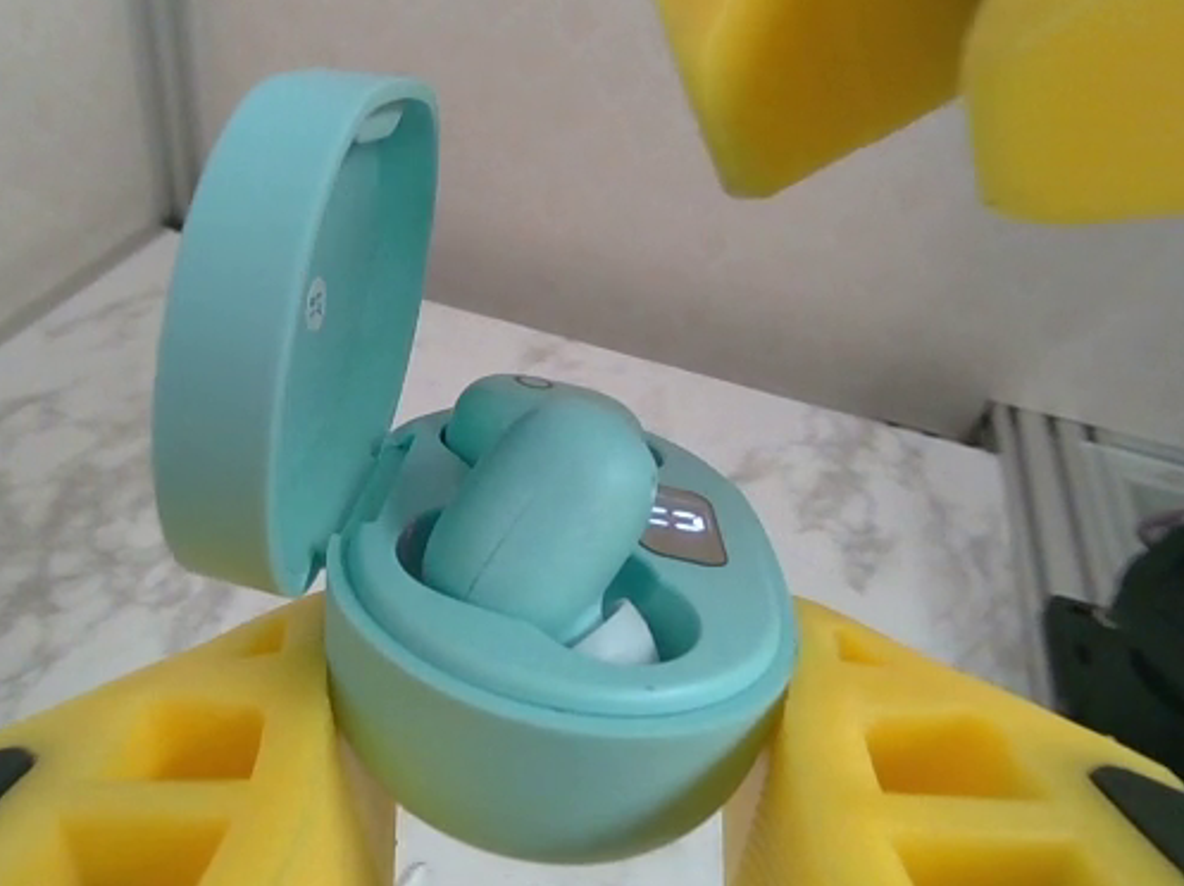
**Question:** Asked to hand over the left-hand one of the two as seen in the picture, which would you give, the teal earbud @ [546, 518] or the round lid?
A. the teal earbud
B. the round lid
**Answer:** B. the round lid

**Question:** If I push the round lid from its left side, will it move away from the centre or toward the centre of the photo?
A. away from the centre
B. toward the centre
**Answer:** B. toward the centre

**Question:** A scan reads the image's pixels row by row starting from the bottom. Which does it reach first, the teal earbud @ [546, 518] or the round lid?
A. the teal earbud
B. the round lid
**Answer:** A. the teal earbud

